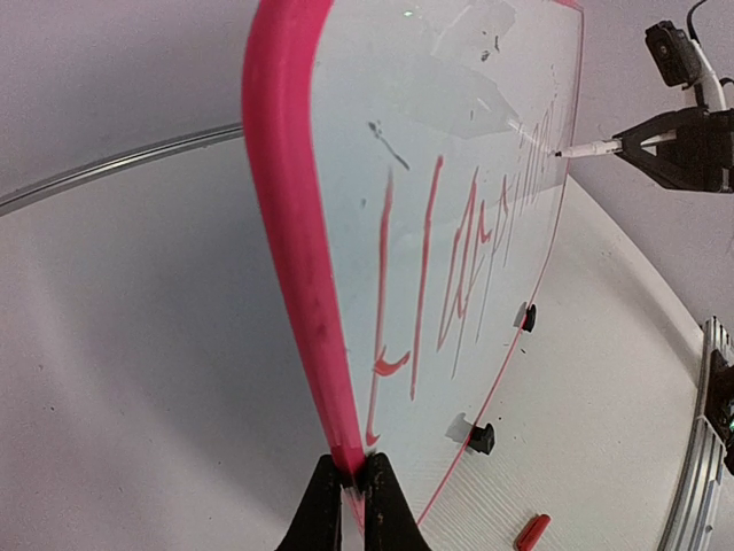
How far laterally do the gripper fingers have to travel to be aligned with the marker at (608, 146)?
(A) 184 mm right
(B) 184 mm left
(A) 184 mm right
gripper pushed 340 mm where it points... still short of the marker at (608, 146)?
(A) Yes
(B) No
(B) No
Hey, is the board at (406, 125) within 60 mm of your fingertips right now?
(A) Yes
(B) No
(B) No
